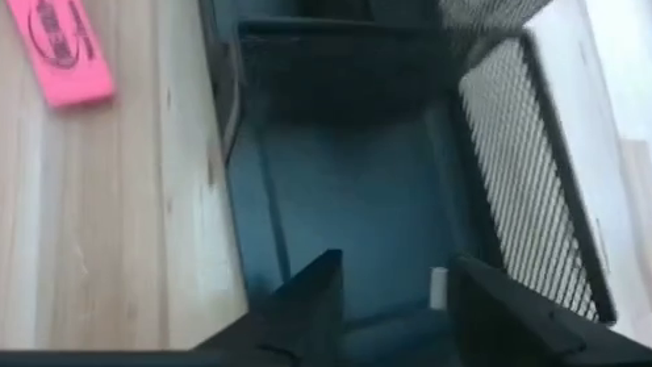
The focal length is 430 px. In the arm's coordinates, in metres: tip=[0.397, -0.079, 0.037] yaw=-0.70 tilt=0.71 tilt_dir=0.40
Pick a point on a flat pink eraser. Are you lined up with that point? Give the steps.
Flat pink eraser: pixel (58, 38)
Going straight down, the gripper lands at: (331, 277)
Error right in the picture ~ -0.096 m
Error up in the picture ~ 0.072 m
Picture right, in the arm's axes = (cos(yaw), sin(yaw)) = (cos(-0.70), sin(-0.70)) = (0.765, -0.644)
Picture up, in the arm's axes = (-sin(yaw), cos(yaw)) = (0.644, 0.765)
Move = error right * picture right + error up * picture up = -0.096 * (0.765, -0.644) + 0.072 * (0.644, 0.765) = (-0.027, 0.117) m
Target = tip + move = (0.397, -0.079) + (-0.027, 0.117) = (0.370, 0.038) m
Length of the move = sqrt((-0.027)**2 + 0.117**2) = 0.120 m
Lined up (within 0.02 m)? 0.120 >= 0.02, so no
